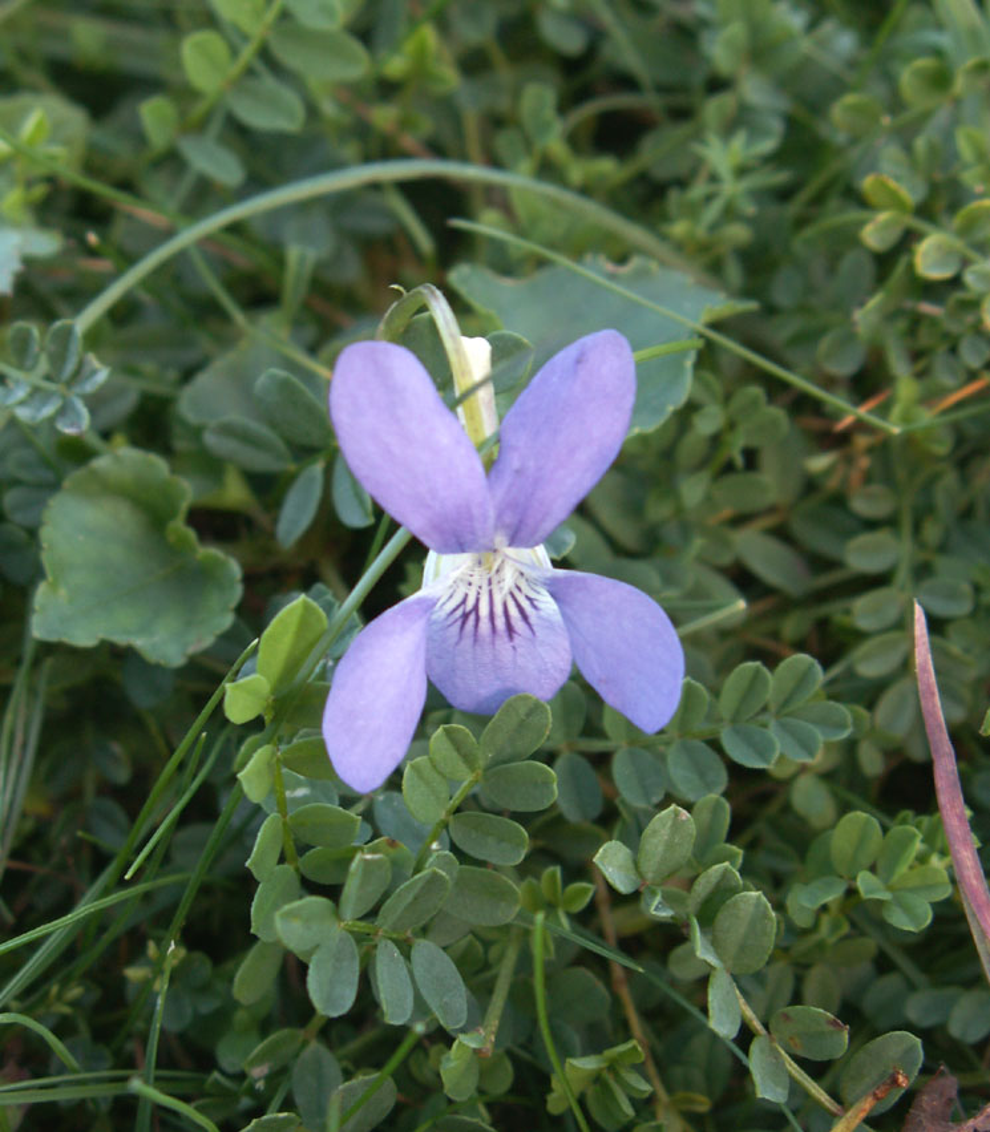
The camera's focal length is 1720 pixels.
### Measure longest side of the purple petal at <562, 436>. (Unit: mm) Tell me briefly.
12 millimetres or so.

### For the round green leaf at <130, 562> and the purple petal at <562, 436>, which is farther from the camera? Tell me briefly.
The round green leaf is more distant.

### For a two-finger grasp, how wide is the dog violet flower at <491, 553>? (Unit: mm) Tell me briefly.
Just about 18 millimetres.

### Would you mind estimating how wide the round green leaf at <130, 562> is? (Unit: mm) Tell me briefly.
About 12 millimetres, judging by the image.

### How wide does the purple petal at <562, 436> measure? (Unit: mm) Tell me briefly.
Close to 6 millimetres.

